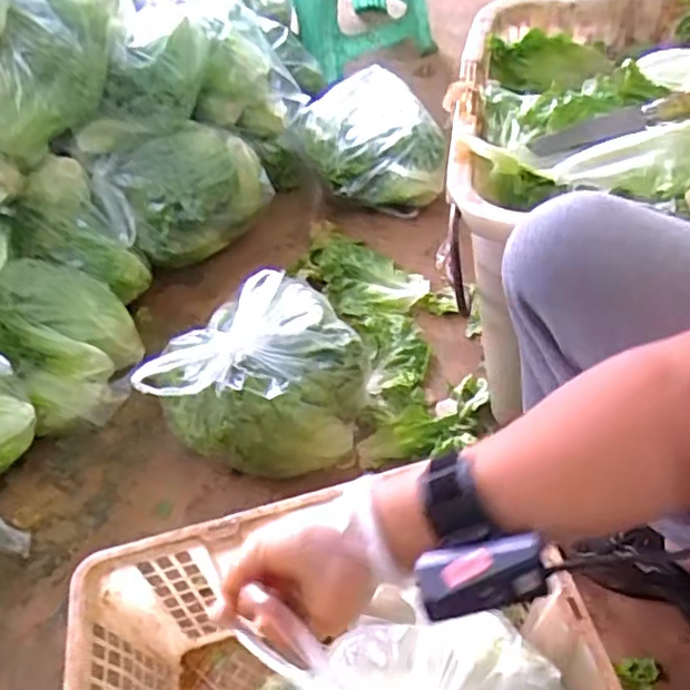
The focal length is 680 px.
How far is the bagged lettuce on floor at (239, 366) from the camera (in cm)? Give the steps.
Opposite edges: (213, 313), (344, 464)
Real size ≈ 24.3 cm
Size in the image = √((344 − 213)² + (464 − 313)²) = 200 px
Distance = focal length × real size / size in the image = 680 × 24.3 / 200 = 82.6 cm
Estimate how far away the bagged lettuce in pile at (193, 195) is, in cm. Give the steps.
Opposite edges: (110, 220), (259, 157)
Real size ≈ 25.7 cm
Size in the image = √((259 − 110)² + (220 − 157)²) = 162 px
Distance = focal length × real size / size in the image = 680 × 25.7 / 162 = 107.9 cm
